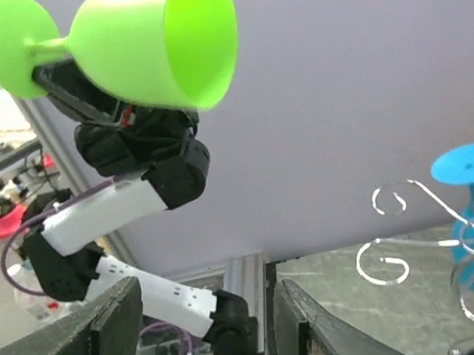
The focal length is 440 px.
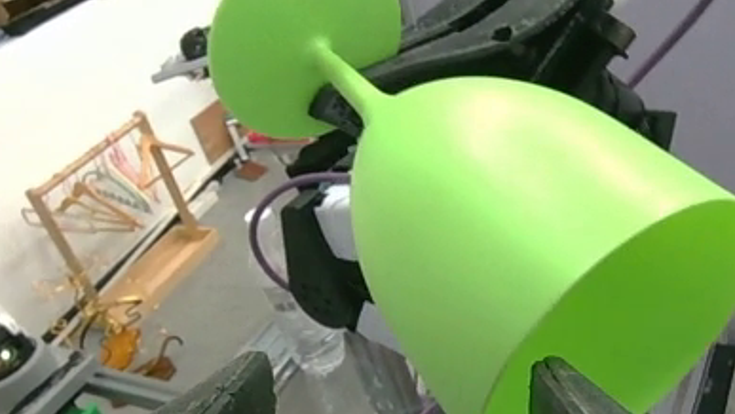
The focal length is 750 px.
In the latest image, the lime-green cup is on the right.
